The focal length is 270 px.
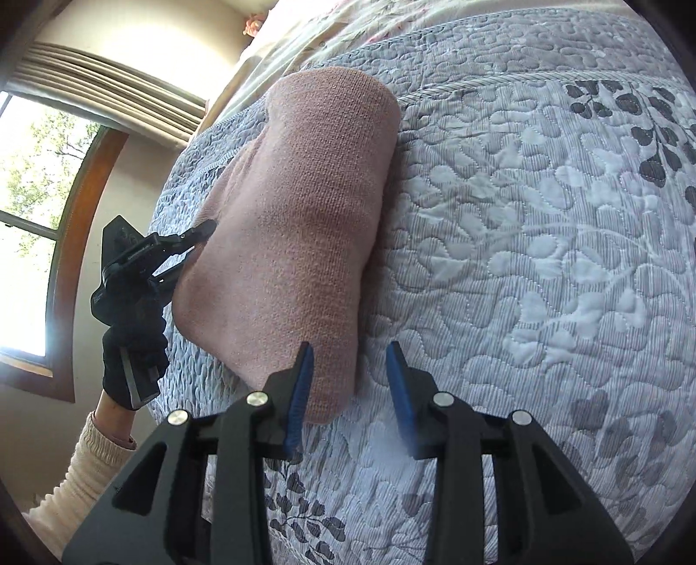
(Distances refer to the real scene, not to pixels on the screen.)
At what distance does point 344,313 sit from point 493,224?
10.9 cm

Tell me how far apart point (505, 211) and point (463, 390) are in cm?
11.1

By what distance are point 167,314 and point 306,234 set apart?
38.3 cm

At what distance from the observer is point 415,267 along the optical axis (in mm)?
173

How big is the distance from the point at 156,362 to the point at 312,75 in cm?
32.9

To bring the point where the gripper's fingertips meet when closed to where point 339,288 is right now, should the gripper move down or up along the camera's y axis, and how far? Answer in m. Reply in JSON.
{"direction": "up", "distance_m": 0.035}

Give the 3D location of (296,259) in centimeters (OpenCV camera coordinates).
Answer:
(-3.2, -1.5, 15.8)

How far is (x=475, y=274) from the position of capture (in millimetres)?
148

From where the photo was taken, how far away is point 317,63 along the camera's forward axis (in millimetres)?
343

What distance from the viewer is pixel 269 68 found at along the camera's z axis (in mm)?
472

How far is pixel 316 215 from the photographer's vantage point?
15.8 centimetres

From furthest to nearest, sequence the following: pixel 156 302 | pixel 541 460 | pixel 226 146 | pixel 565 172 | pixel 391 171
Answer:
pixel 226 146, pixel 156 302, pixel 391 171, pixel 565 172, pixel 541 460

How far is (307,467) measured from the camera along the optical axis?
17.8 cm

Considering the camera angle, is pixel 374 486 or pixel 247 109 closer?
pixel 374 486

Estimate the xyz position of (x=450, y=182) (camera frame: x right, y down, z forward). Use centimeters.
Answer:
(7.3, -7.4, 17.2)

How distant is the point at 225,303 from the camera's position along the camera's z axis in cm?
19.2

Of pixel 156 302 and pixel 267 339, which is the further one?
pixel 156 302

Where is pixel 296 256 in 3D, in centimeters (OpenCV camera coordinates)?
(-3.2, -1.8, 15.9)

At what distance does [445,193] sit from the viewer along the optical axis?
173mm

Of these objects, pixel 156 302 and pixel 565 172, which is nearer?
pixel 565 172

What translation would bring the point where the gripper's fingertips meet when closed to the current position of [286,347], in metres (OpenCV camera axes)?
(-0.038, 0.000, 0.023)

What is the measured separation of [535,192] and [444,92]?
0.147 metres

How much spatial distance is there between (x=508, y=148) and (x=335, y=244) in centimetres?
14.3

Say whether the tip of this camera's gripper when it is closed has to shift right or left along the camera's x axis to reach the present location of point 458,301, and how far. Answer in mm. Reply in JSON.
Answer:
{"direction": "right", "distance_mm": 64}

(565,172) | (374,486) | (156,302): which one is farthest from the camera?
(156,302)

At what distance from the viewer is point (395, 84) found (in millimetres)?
252

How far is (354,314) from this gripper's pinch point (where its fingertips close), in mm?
44
